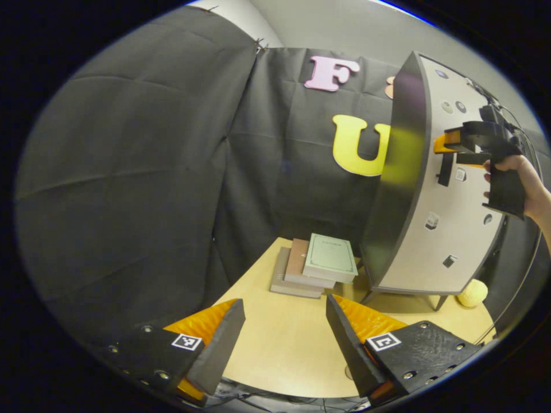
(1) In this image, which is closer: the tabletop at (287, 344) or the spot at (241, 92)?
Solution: tabletop at (287, 344)
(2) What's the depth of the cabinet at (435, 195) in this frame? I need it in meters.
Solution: 0.309
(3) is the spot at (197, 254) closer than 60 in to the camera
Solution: yep
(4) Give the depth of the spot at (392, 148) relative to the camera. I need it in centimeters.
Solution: 54.0
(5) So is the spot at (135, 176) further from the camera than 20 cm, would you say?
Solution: yep
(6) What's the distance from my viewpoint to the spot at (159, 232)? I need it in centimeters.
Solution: 62.2
